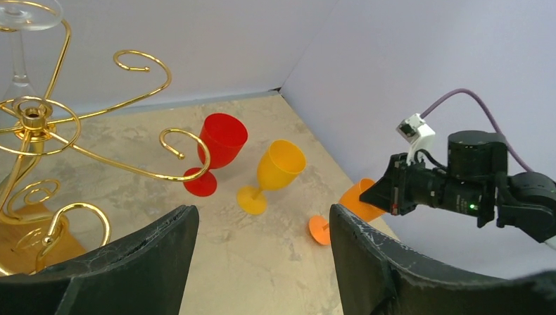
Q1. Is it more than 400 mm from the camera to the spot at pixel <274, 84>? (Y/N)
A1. Y

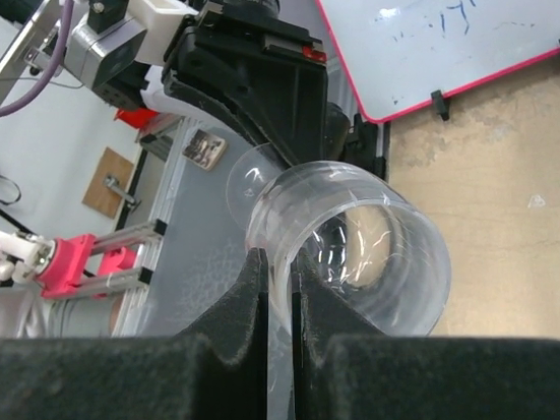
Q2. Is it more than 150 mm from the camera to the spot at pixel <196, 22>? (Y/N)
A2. Y

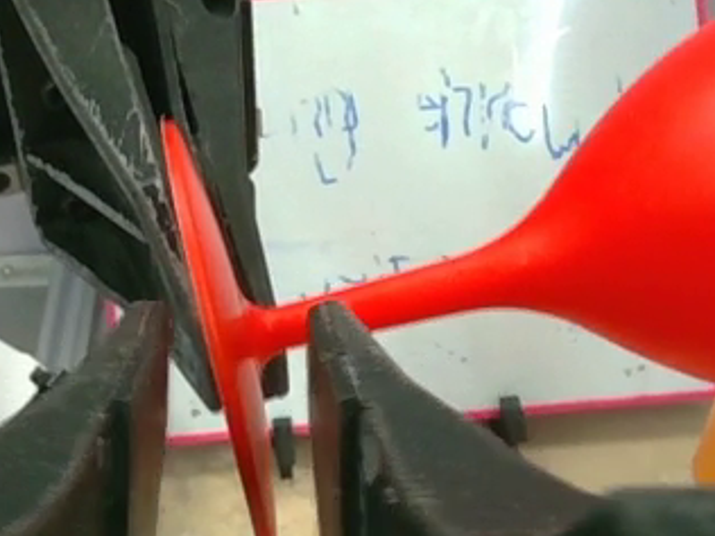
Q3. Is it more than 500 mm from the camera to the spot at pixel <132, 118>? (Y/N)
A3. N

